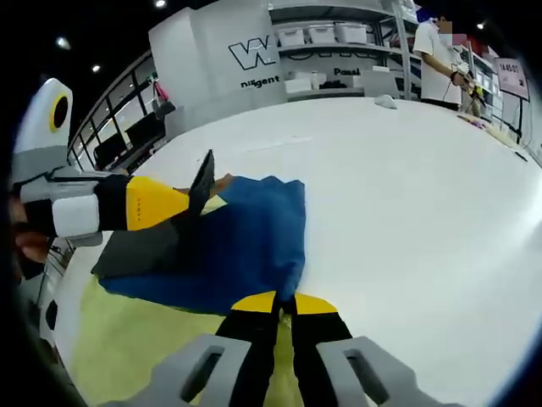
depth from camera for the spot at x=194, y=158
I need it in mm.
418

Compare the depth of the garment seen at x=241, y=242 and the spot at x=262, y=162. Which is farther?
spot at x=262, y=162

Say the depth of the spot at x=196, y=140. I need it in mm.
596

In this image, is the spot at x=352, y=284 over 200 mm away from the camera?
No

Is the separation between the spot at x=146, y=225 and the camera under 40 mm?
No

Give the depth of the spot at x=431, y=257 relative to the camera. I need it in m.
0.110

